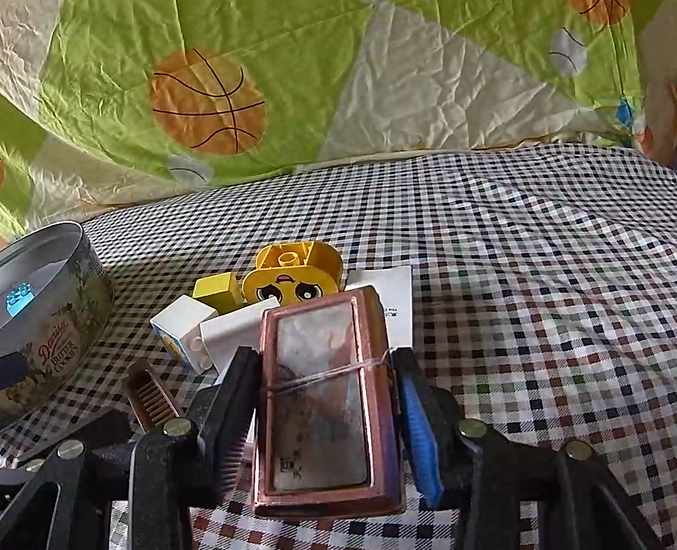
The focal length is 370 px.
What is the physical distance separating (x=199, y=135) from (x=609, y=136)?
0.57m

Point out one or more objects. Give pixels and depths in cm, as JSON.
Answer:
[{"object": "checked tabletop", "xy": [559, 280], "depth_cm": 22.5}, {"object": "round cookie tin", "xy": [17, 328], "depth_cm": 17.8}, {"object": "copper-framed case", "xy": [324, 405], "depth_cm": 10.0}]

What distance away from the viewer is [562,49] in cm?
34.9

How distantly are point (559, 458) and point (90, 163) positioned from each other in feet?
2.12

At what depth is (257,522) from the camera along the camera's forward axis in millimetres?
131

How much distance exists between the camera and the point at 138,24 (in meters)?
0.34

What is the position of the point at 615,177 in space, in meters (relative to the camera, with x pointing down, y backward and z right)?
(-0.108, -0.329, 0.323)

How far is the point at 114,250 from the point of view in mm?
405

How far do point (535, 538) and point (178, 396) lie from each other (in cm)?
20.1

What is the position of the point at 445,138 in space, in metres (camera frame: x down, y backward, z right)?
(-0.176, -0.443, 0.140)

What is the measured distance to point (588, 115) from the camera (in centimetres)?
38.6

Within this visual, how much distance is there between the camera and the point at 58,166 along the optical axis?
18.62 inches

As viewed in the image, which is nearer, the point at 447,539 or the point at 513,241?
the point at 447,539

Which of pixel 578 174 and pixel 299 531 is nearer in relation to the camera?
pixel 299 531

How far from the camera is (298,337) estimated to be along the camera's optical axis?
0.387ft

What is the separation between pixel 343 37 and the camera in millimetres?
371

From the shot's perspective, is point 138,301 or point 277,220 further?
point 277,220

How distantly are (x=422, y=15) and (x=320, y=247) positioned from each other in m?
0.33
